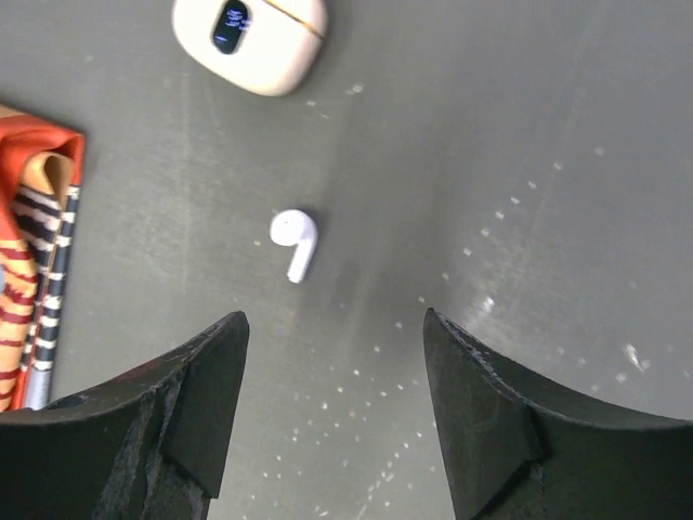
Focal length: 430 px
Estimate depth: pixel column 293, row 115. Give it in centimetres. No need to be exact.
18 cm

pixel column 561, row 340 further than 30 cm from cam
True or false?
false

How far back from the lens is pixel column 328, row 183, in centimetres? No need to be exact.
18 cm

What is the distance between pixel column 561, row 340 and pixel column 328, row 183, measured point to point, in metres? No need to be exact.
0.12 m

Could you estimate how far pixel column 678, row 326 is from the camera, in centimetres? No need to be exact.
17 cm

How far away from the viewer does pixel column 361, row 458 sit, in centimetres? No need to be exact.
20 cm

